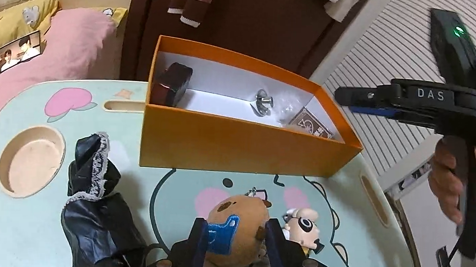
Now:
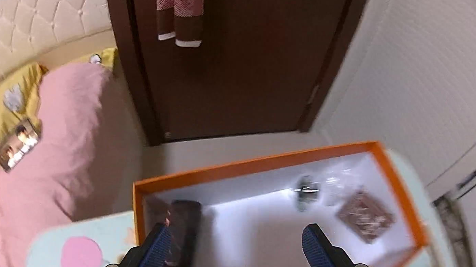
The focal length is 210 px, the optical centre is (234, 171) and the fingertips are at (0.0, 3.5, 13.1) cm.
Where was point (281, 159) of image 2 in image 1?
[249, 61]
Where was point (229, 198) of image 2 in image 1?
[207, 85]
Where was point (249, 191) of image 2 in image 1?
[222, 85]
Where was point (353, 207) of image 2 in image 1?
[299, 116]
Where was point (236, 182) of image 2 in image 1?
[216, 68]
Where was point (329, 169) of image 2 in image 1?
[283, 95]
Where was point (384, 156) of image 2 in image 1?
[327, 97]
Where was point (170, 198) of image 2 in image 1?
[172, 60]
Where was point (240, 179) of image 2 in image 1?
[219, 67]
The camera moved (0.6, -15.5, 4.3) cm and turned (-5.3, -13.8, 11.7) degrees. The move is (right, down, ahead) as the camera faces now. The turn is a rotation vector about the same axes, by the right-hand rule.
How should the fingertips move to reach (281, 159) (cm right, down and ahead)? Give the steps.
Same point in image 1: (249, 61)
Lens distortion: too large to triangulate
Estimated depth ≈ 16.9 cm
Right of the camera = (x - centre x) · depth / focal length = (281 - 234) · 16.9 / 210 = 3.8 cm
Down from the camera = (y - centre y) · depth / focal length = (159 - 171) · 16.9 / 210 = -1.0 cm
From the fingertips = (right, down, depth) - fingertips = (3.8, -1.0, 16.9) - (0.0, 3.5, 13.1) = (3.8, -4.5, 3.8) cm
Between the fingers? no
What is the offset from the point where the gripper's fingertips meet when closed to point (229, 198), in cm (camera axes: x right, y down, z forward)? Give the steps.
Same point in image 1: (207, 85)
Lens distortion: small
Without the rotation = (207, 85) rotated by (5.3, 13.8, -11.7) degrees = (238, 65)
Parallax in y = 65 - 198 = -133 px
Pixels from centre = 65 - 171 = -106 px
Depth = (focal length · move down - pixels from centre · move ahead) / parallax = (210 · (-15.5) - (-106) · 4.3) / (-133) = (-3255 - (-455.8)) / (-133) = -2799.2 / (-133) = 21.0 cm
Right of the camera = (x - centre x) · depth / focal length = (229 - 234) · 21.0 / 210 = -0.5 cm
Down from the camera = (y - centre y) · depth / focal length = (198 - 171) · 21.0 / 210 = 2.7 cm
From the fingertips = (right, down, depth) - fingertips = (-0.5, 2.7, 21.0) - (0.0, 3.5, 13.1) = (-0.5, -0.8, 7.9) cm
Between the fingers? no
